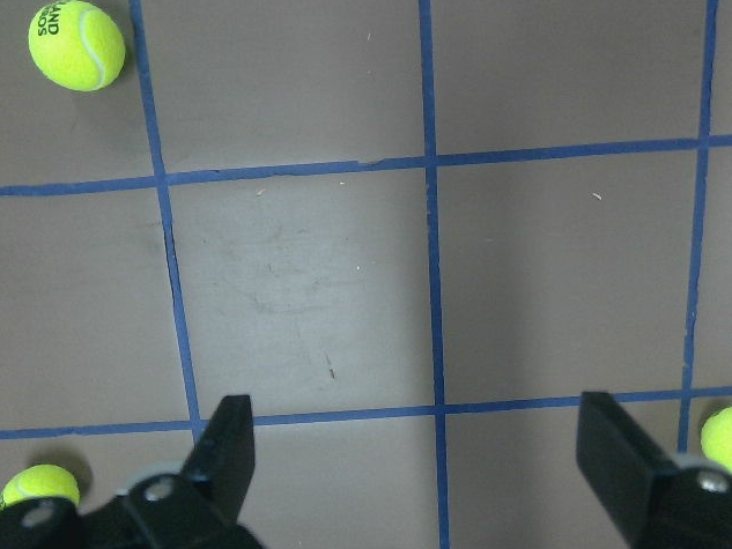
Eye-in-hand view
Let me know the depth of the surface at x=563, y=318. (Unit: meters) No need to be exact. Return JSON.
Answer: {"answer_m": 0.51}
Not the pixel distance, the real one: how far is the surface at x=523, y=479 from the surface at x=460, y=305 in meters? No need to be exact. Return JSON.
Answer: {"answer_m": 0.20}
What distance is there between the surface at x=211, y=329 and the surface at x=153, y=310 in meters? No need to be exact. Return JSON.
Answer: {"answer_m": 0.06}
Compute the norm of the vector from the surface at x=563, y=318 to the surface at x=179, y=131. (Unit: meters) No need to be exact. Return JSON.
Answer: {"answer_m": 0.39}
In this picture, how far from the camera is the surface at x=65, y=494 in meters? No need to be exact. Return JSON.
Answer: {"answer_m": 0.52}
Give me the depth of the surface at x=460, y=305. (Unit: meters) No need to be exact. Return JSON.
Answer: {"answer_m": 0.50}
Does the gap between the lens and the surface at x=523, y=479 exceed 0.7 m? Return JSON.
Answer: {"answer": false}
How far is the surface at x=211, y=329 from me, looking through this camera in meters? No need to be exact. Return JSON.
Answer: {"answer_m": 0.51}
